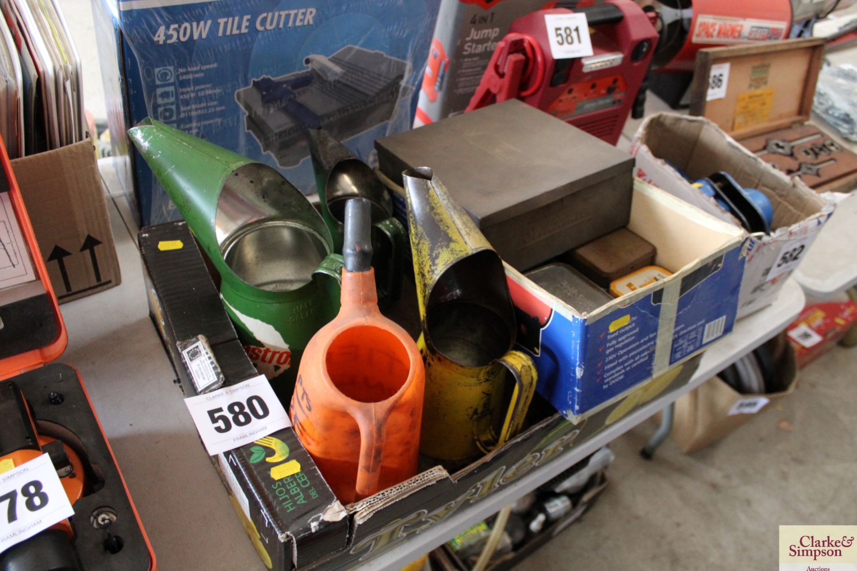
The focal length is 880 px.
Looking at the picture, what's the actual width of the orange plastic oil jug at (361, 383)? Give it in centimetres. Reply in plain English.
To fit around the orange plastic oil jug at (361, 383), the fingers should spread 12.2 centimetres.

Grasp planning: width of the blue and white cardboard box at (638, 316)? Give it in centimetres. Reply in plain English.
Measured across, the blue and white cardboard box at (638, 316) comes to 27.9 centimetres.

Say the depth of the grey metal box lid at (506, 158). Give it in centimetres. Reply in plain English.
The grey metal box lid at (506, 158) appears at a camera distance of 110.5 centimetres.

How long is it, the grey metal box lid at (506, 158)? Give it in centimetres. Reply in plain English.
In real life, the grey metal box lid at (506, 158) is about 32.0 centimetres long.

